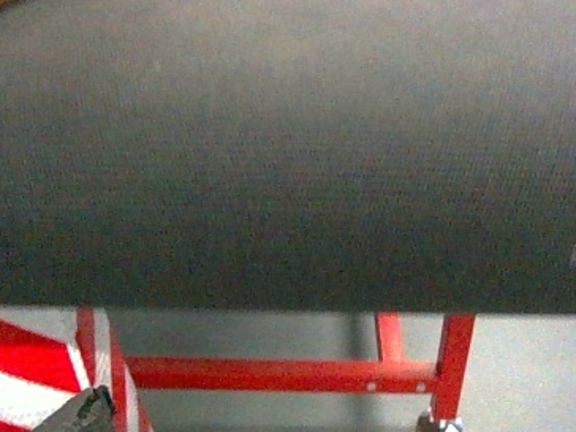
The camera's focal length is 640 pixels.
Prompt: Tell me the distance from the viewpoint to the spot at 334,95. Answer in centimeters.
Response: Its depth is about 21.8 centimeters.

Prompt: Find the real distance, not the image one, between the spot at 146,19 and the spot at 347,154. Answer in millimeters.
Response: Straight line: 141 millimeters.

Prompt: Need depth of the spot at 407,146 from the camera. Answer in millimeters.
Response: I'd say 208 millimeters.

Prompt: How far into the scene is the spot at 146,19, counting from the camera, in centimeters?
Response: 29.8 centimeters or so.

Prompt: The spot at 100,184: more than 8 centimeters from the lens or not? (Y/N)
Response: Y

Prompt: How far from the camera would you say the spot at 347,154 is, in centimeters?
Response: It's about 20.7 centimeters away.

